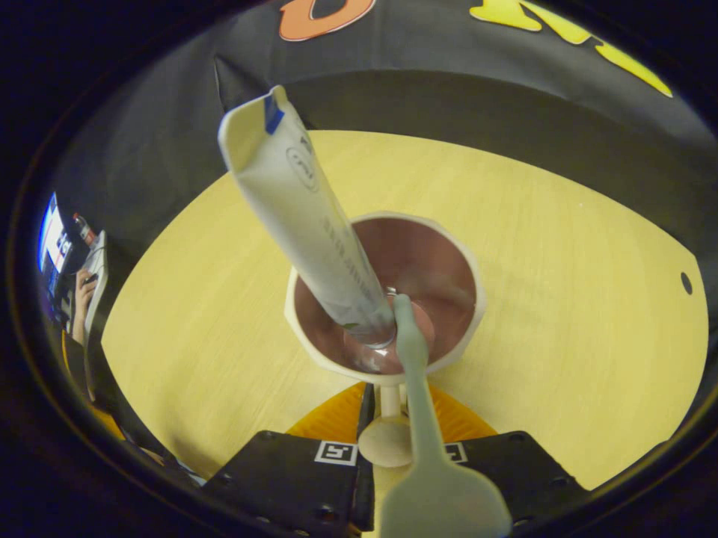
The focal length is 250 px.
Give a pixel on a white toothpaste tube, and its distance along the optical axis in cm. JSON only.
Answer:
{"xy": [304, 217], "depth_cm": 5.6}

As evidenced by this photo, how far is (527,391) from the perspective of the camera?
0.128 m

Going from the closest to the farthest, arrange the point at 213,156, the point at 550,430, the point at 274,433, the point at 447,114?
1. the point at 274,433
2. the point at 550,430
3. the point at 447,114
4. the point at 213,156

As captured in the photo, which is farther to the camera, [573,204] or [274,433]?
[573,204]

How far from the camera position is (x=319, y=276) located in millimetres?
70

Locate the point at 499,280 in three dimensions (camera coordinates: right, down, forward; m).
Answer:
(0.126, 0.011, 0.188)

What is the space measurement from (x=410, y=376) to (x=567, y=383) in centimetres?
17.3

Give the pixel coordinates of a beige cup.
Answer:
(342,356)

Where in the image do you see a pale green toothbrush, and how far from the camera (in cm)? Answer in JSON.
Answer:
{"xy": [415, 373], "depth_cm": 7.2}

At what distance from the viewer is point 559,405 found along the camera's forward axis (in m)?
0.110

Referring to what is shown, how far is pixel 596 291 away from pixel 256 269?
36.7 centimetres

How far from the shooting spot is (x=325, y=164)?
34.8 centimetres

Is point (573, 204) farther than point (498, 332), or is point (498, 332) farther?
point (573, 204)

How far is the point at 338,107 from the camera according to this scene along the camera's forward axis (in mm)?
374

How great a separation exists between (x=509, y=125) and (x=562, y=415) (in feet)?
1.421

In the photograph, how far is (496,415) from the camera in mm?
125

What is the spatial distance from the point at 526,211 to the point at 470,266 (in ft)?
0.748

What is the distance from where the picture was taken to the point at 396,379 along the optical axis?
0.074m

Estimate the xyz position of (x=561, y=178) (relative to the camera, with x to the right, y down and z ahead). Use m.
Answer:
(0.319, -0.176, 0.257)

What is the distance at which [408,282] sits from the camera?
137 millimetres
